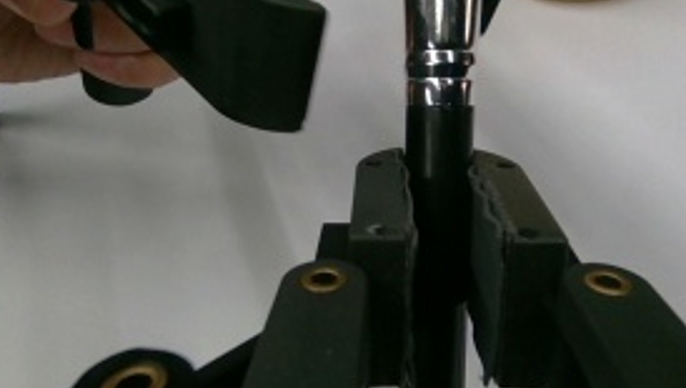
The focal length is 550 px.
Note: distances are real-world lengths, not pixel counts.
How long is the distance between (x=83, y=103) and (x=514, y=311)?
300mm

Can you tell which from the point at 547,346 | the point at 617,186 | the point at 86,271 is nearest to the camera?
the point at 547,346

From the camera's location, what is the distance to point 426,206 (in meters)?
0.091

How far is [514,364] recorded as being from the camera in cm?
7.5

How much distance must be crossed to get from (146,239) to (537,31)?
21.9 cm

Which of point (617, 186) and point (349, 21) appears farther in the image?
point (349, 21)

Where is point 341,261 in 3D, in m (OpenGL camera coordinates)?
(0.000, -0.009, -0.074)

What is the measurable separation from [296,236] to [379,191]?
14.6 centimetres

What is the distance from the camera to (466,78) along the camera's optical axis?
0.288ft

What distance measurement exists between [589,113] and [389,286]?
0.201m

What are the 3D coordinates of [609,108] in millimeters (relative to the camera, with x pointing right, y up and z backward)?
(121, 39, -237)

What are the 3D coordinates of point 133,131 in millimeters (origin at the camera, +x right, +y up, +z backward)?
(-108, 33, -290)

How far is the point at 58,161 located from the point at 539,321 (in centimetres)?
27.6

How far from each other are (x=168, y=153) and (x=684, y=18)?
272 mm

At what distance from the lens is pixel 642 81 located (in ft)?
0.799

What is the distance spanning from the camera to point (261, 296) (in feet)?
0.707

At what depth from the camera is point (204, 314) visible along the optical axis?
0.708 feet

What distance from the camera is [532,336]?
0.073 m

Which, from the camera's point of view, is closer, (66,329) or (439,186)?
(439,186)

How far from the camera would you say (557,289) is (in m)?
0.071

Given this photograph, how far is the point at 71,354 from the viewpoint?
0.712ft

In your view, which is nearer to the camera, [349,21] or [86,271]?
[86,271]

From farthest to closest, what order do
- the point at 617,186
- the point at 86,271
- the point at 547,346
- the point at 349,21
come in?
the point at 349,21
the point at 86,271
the point at 617,186
the point at 547,346
